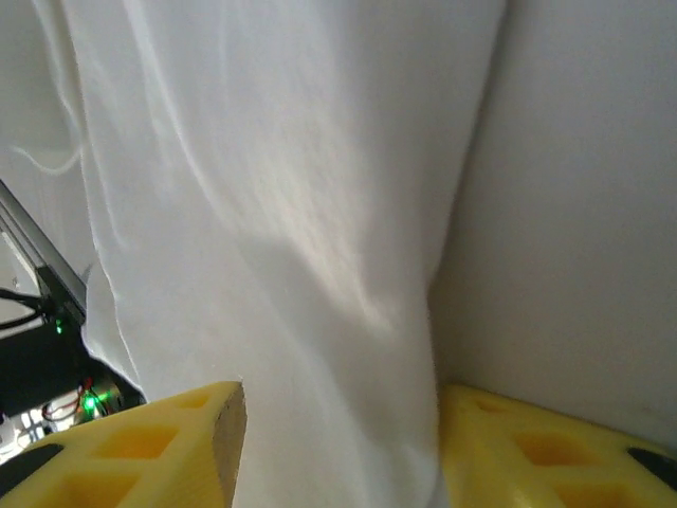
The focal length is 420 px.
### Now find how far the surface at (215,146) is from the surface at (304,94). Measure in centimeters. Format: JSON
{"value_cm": 3.6}

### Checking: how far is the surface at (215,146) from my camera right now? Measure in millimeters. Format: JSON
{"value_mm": 104}

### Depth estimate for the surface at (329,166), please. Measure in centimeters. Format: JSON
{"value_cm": 7.9}

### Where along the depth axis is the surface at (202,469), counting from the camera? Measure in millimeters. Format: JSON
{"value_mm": 68}

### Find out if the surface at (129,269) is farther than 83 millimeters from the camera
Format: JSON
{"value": true}

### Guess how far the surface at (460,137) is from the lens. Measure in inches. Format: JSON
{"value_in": 2.8}

